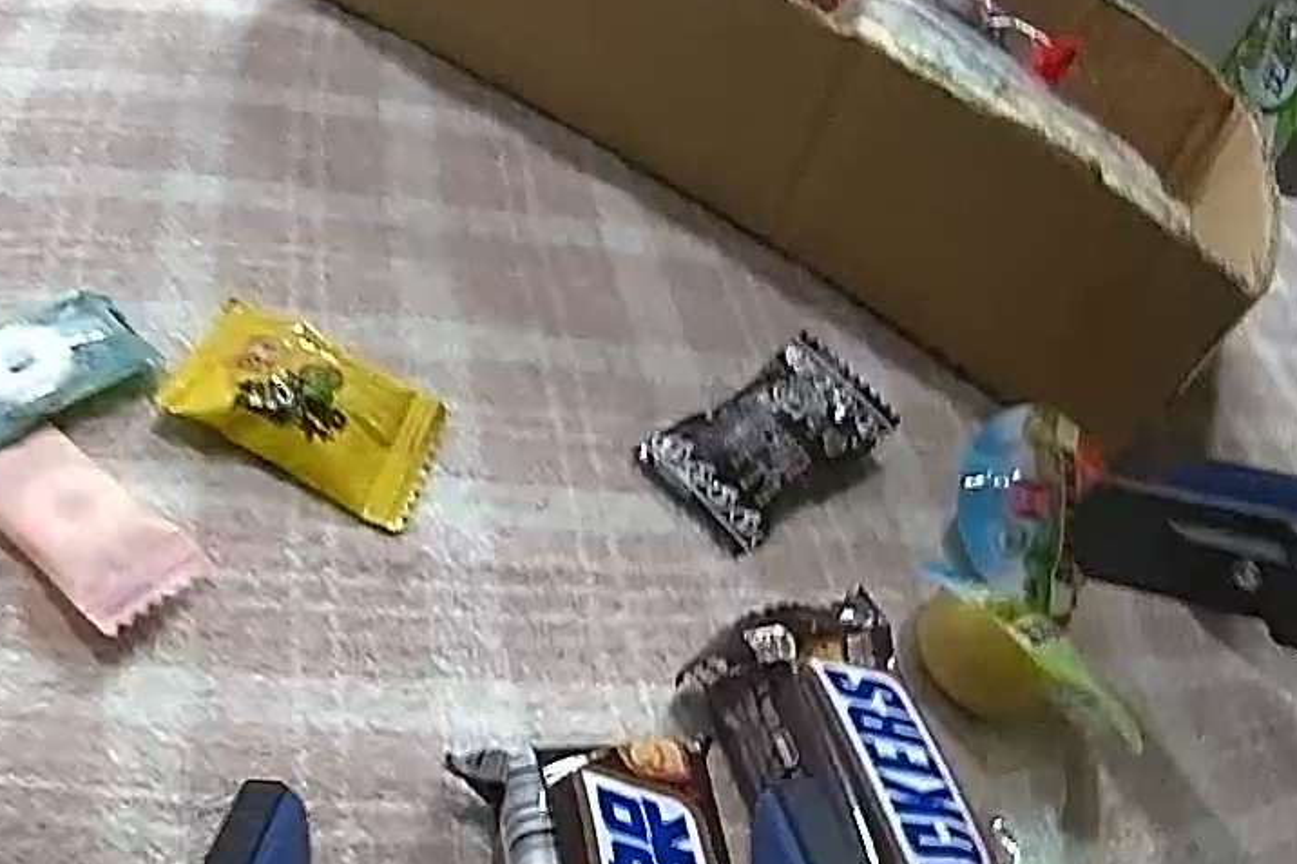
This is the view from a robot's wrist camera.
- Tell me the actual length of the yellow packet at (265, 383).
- around 46 millimetres
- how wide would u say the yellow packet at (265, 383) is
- around 23 millimetres
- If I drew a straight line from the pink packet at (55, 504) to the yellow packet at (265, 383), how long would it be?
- around 41 millimetres
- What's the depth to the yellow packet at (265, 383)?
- around 181 millimetres
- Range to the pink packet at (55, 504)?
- around 162 millimetres
